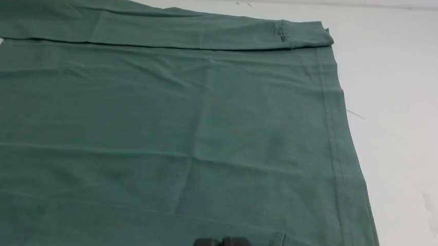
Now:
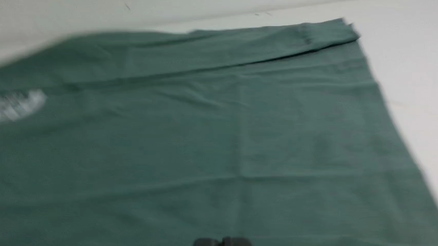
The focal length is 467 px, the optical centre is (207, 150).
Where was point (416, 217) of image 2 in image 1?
[349, 226]
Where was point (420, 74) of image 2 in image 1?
[381, 93]
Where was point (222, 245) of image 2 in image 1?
on the gripper
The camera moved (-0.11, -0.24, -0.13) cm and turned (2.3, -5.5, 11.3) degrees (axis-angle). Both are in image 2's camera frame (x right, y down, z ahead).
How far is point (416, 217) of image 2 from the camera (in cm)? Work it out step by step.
Match in image 1: (349, 226)
Lens distortion: small
Corrected for the turn = (349, 226) rotated by (-2.3, 5.5, -11.3) degrees = (415, 213)
Parallax in y = 213 − 217 = -4 px, too small to triangulate
Depth by eye ≈ 31.4 cm
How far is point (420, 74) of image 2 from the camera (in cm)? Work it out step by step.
Match in image 1: (381, 93)
Lens distortion: small
Corrected for the turn = (381, 93) rotated by (-2.3, 5.5, -11.3) degrees = (419, 71)
Parallax in y = 71 − 74 = -3 px, too small to triangulate
Depth by eye ≈ 48.7 cm
